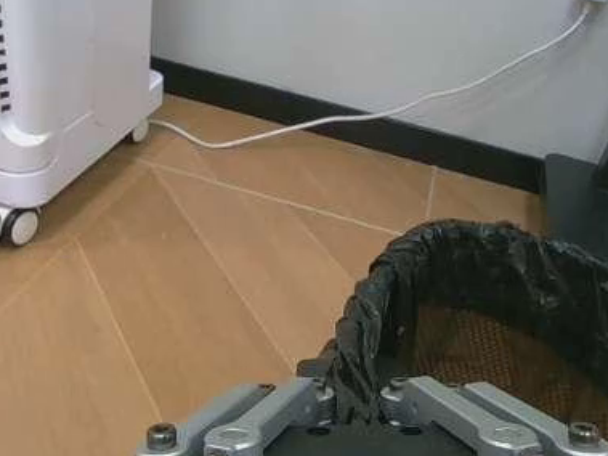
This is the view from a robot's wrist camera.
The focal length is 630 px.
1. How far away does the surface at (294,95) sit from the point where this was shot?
1.056 m.
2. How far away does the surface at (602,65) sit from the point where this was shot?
0.910 m.
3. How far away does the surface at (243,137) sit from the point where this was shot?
1.025 m.
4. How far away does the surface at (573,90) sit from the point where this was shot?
0.939 m.
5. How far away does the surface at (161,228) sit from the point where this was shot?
0.794 m.
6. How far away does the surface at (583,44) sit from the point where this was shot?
0.903 m.
